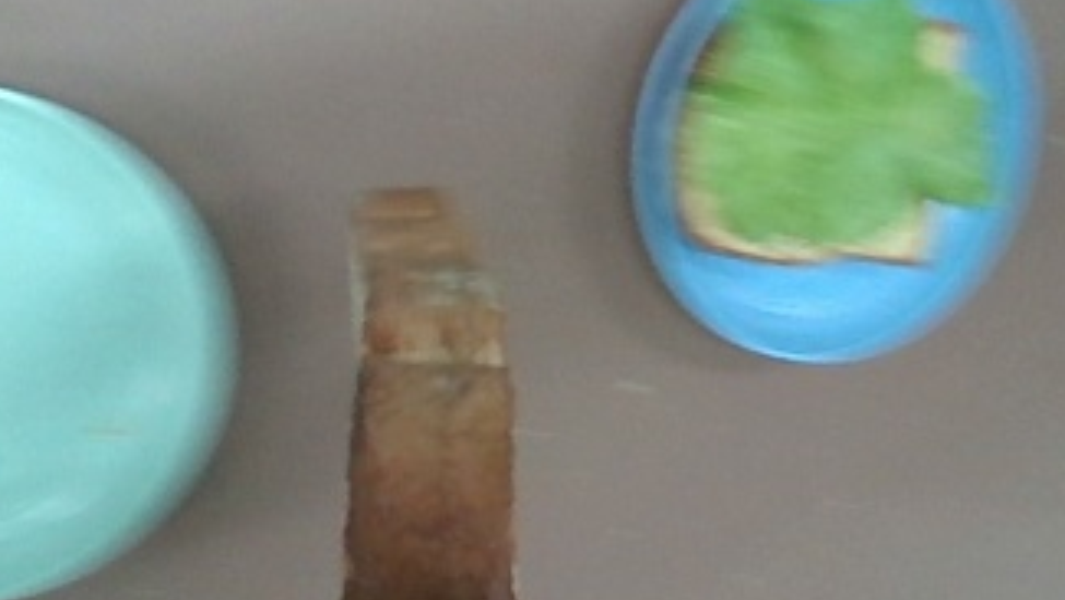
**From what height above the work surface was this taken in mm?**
503 mm

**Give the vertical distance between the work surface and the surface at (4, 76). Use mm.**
0 mm

